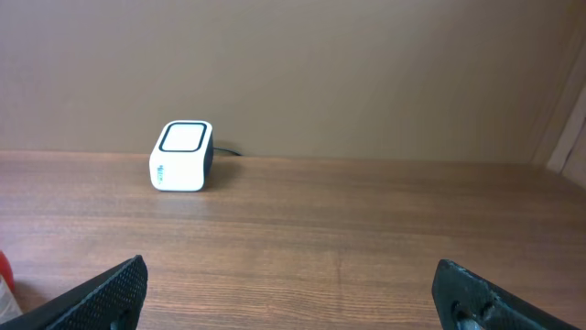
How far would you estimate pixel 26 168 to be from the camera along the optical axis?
566 millimetres

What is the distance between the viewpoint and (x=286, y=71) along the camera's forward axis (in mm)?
576

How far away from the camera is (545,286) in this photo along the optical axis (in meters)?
0.33

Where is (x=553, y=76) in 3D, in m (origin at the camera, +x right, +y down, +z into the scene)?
(0.514, -0.170, 0.575)

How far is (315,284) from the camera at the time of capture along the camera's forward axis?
12.96 inches

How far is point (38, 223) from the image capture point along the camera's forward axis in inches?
16.32

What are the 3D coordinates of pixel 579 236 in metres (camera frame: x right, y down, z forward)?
(0.412, 0.103, 0.421)

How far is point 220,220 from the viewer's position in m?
0.43

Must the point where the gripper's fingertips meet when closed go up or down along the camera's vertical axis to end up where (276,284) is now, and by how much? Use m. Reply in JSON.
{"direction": "down", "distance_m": 0.098}

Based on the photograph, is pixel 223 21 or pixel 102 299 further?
pixel 223 21

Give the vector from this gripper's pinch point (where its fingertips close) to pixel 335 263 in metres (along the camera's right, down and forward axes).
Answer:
(0.055, 0.086, 0.265)

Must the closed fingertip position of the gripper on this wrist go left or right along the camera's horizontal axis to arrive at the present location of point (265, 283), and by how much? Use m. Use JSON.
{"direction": "left", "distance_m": 0.028}

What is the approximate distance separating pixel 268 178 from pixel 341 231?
0.626 feet

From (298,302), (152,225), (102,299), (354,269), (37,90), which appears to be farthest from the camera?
(37,90)

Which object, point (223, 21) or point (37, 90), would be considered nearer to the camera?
point (223, 21)

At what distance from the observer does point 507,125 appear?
0.61 m

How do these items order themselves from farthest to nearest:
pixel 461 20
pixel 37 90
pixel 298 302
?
pixel 37 90 → pixel 461 20 → pixel 298 302

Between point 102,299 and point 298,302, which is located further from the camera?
point 298,302

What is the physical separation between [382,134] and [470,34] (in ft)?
0.79

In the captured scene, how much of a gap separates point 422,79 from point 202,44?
0.43 metres

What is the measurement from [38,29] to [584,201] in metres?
1.03

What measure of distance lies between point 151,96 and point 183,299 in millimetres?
438

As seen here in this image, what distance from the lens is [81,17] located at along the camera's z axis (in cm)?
54.0

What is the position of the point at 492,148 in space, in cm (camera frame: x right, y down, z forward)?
(43.6, -3.2, 63.7)

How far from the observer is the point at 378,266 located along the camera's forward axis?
0.36 metres

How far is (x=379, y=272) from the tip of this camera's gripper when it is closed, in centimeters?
28.9

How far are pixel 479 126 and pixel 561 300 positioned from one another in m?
0.39
